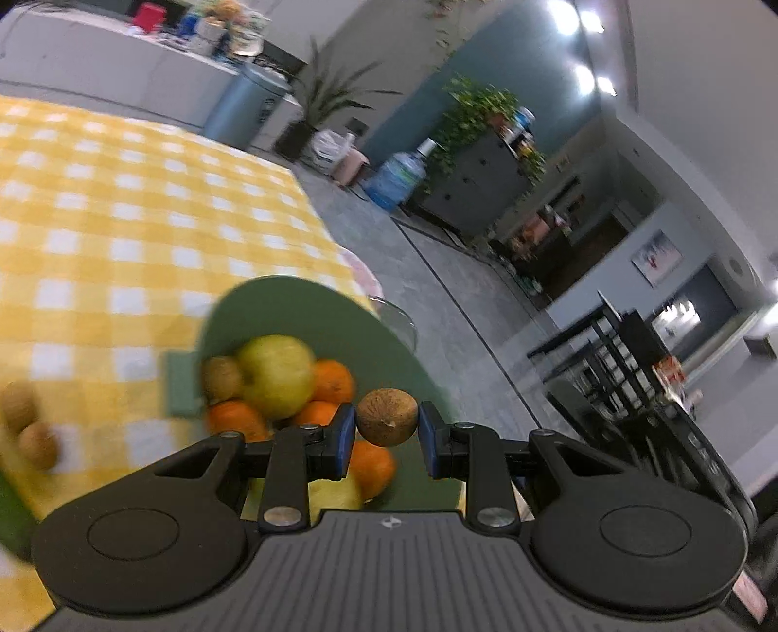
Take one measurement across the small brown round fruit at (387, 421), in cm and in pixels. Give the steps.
Physical size ≈ 2.3 cm
Edges: (387, 388), (387, 448)
Size in pixels = 448 - 388 = 60 px
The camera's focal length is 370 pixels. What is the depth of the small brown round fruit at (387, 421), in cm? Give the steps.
Distance = focal length × physical size / size in pixels = 370 × 2.3 / 60 = 14.2 cm
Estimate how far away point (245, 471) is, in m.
0.09
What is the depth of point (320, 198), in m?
1.76
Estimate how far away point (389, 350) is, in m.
0.29
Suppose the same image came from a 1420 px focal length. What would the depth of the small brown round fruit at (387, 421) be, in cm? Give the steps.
Distance = focal length × physical size / size in pixels = 1420 × 2.3 / 60 = 54.4 cm
